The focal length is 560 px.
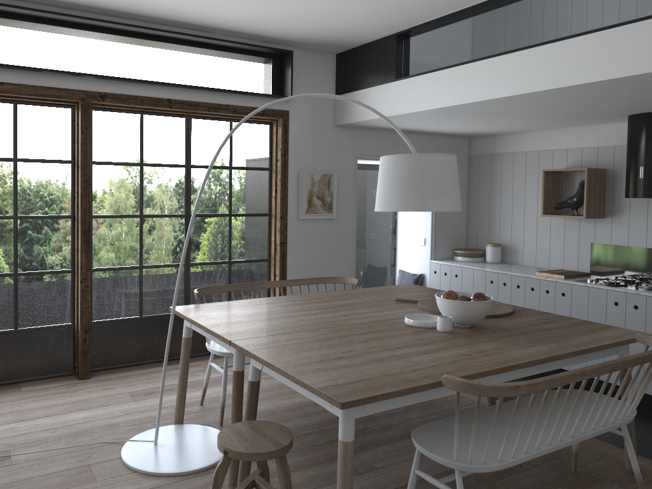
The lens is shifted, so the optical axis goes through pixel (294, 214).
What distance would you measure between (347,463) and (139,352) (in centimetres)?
311

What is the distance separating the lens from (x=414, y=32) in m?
4.66

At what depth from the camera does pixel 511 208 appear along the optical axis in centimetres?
602

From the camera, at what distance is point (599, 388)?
15.2 ft

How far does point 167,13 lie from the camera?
4.32 meters

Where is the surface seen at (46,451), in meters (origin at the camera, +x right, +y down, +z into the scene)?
(-1.40, 1.34, 3.19)

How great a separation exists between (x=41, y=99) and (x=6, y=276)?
1351 mm

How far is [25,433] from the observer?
3417mm

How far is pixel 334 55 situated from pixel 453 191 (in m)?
3.07

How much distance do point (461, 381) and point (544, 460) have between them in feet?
5.14

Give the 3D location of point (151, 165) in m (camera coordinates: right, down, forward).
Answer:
(-1.21, -0.42, 4.76)

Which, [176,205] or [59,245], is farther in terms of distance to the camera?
[176,205]

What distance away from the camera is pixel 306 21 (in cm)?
447

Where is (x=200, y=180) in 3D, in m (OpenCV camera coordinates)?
(-0.83, -0.30, 4.99)

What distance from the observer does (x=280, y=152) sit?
17.2 ft

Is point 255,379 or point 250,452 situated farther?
point 255,379

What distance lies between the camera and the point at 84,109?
14.2 feet

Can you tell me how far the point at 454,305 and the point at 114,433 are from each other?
7.12ft

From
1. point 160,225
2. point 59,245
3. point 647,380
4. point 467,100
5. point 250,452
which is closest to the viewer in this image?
point 250,452

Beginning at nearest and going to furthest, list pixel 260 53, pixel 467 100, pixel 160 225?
pixel 467 100 → pixel 160 225 → pixel 260 53

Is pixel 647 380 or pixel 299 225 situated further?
pixel 299 225

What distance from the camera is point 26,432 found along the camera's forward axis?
3434mm

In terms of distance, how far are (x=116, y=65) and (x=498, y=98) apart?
9.73 ft
